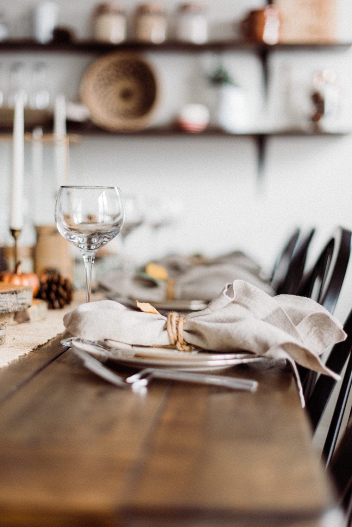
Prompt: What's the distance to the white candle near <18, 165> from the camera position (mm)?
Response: approximately 1580 mm

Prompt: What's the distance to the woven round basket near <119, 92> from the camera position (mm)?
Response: approximately 3428 mm

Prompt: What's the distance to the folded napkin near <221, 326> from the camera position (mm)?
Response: approximately 1108 mm

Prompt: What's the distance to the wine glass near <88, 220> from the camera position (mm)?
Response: approximately 1254 mm

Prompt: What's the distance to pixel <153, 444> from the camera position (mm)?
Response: approximately 911 mm

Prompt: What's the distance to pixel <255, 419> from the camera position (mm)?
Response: approximately 961 mm

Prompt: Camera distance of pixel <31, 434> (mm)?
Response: approximately 931 mm

